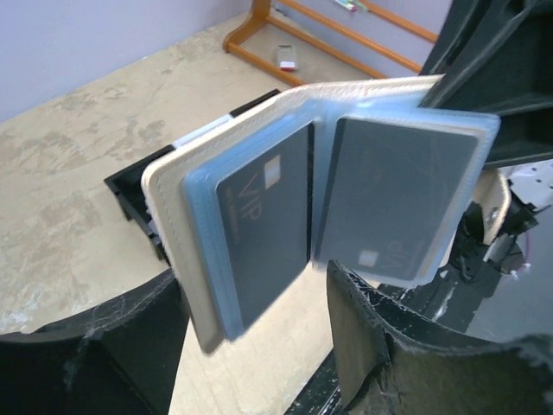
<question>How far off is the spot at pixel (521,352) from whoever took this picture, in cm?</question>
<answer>Around 3.8cm.</answer>
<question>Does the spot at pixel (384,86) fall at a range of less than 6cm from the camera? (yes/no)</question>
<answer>No.</answer>
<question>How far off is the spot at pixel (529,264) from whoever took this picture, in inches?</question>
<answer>About 24.7in from the camera.</answer>
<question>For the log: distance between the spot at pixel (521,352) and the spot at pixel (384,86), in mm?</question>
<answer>roughly 118mm</answer>
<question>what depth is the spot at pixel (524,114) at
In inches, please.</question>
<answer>Roughly 5.7in.</answer>
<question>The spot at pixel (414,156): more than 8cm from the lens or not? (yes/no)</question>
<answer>Yes.</answer>
